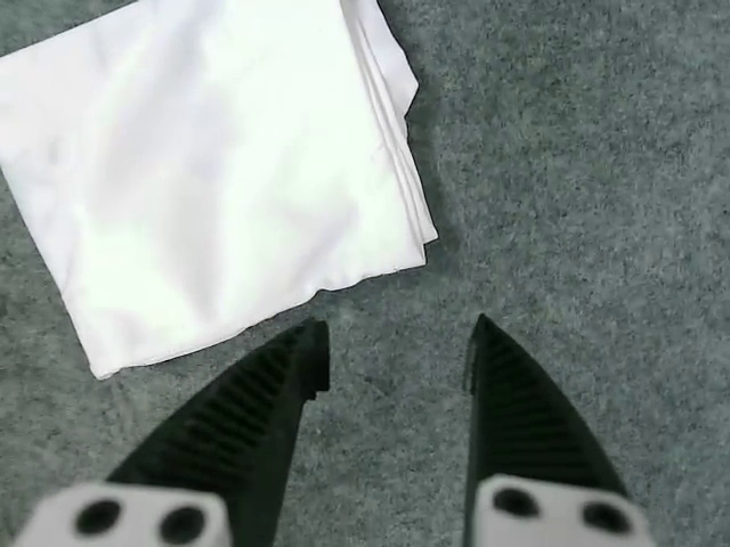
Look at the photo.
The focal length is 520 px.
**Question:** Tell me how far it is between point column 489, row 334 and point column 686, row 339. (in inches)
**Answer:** around 8.2 inches

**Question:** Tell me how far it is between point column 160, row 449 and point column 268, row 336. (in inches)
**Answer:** around 6.5 inches

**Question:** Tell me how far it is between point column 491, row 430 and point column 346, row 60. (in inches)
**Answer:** around 6.6 inches

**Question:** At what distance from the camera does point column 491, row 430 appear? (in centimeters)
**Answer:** around 9.3 centimeters

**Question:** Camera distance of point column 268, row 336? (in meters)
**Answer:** around 0.252 meters

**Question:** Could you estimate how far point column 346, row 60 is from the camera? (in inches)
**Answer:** around 8.4 inches

